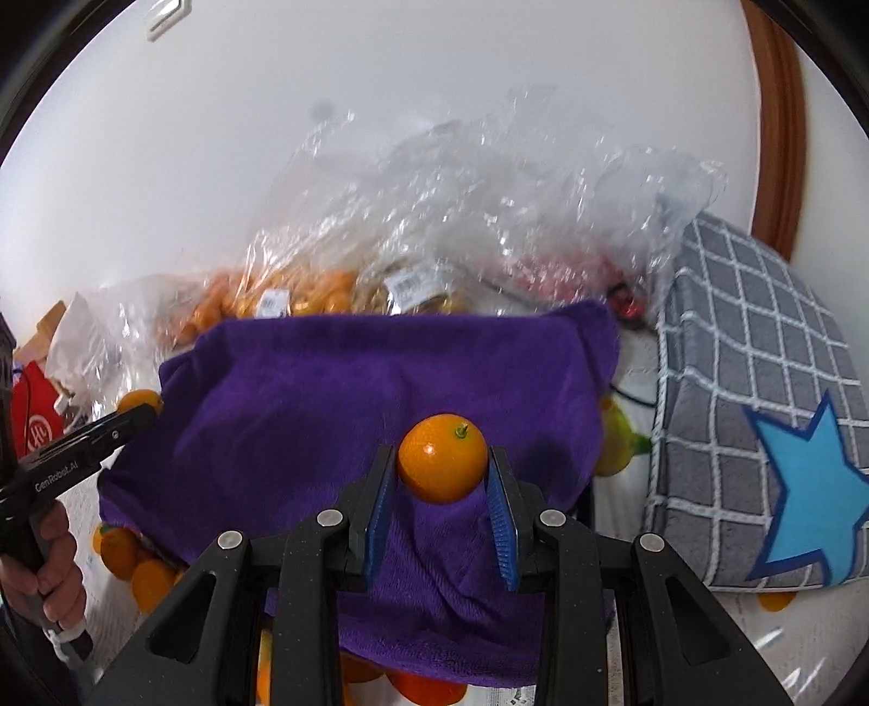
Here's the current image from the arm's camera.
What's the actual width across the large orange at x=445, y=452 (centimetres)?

3.1 cm.

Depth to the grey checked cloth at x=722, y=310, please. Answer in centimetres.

18.0 cm.

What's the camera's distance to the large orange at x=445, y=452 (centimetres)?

10.5 cm.

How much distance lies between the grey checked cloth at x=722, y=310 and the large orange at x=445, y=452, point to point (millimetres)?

232 mm.

